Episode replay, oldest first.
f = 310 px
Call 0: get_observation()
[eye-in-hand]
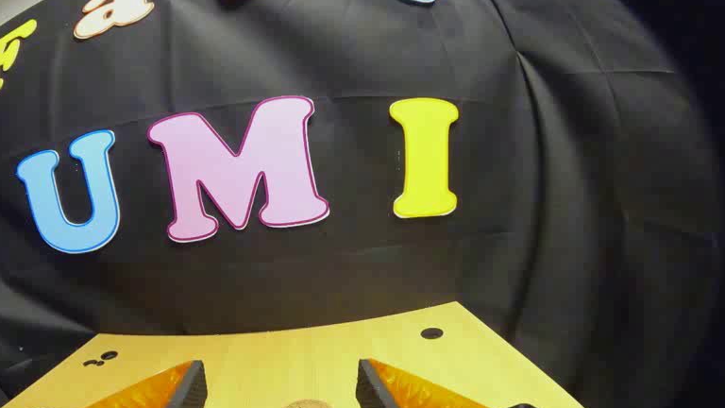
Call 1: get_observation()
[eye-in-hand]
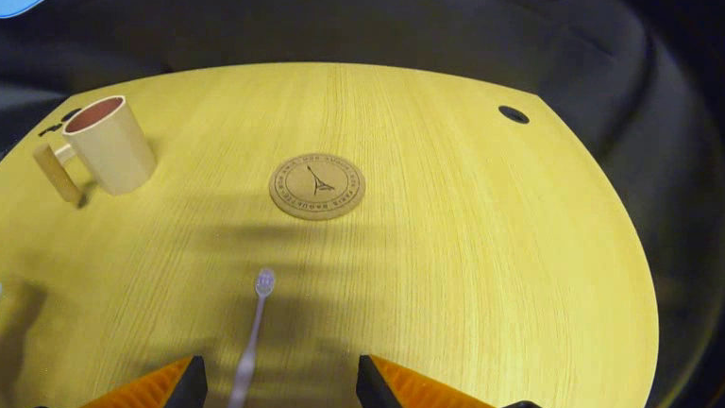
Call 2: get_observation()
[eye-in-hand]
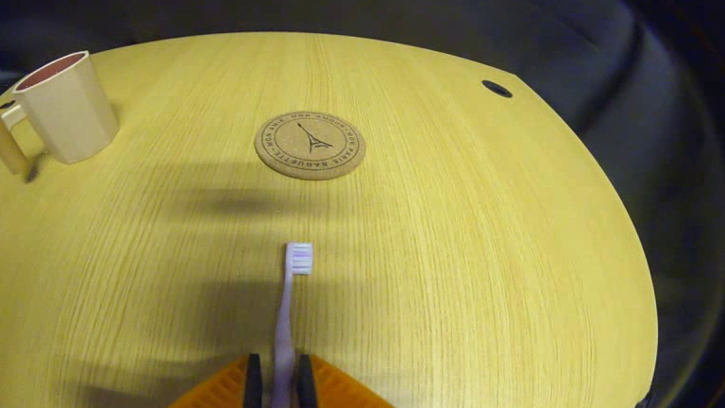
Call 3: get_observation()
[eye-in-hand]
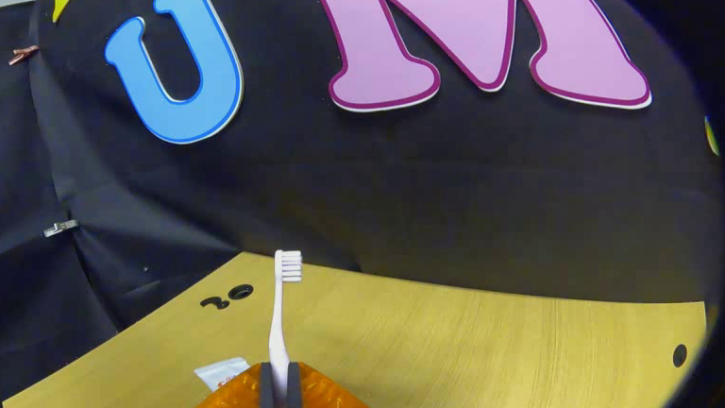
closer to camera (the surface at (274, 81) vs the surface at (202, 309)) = The surface at (274, 81).
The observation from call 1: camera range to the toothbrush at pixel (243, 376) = 166 millimetres.
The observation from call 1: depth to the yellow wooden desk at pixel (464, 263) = 254 millimetres.
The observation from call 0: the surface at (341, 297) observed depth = 694 millimetres.
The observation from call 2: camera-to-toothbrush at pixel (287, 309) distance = 157 millimetres.
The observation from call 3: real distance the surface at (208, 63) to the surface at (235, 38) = 63 millimetres.
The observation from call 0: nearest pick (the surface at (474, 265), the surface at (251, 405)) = The surface at (251, 405).
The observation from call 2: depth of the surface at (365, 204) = 223 millimetres.
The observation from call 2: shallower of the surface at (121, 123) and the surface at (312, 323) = The surface at (312, 323).
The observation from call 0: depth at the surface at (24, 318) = 391 millimetres.
